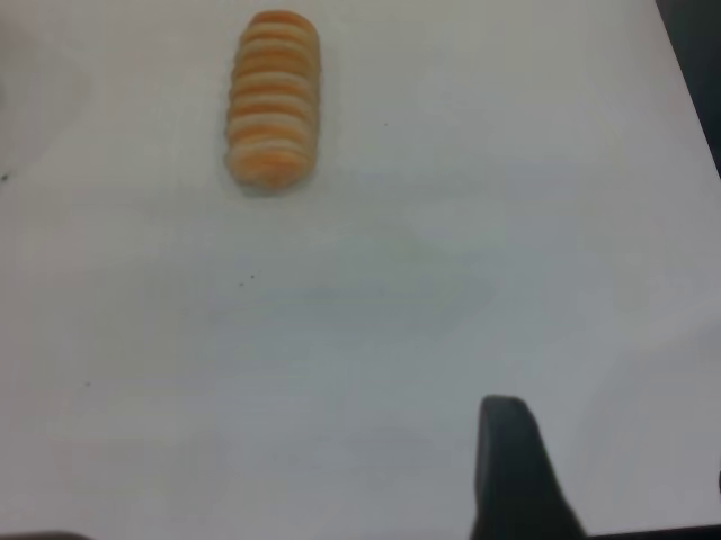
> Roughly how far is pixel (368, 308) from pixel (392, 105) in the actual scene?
That's roughly 17.4 centimetres.
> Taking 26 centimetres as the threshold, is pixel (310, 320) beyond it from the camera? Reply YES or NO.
YES
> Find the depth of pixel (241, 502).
Estimated at 40.5 centimetres.
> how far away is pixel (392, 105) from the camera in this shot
Somewhere near 53.5 centimetres.
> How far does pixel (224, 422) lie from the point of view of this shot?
Somewhere near 42.5 centimetres.
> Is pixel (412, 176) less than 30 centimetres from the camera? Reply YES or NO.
NO
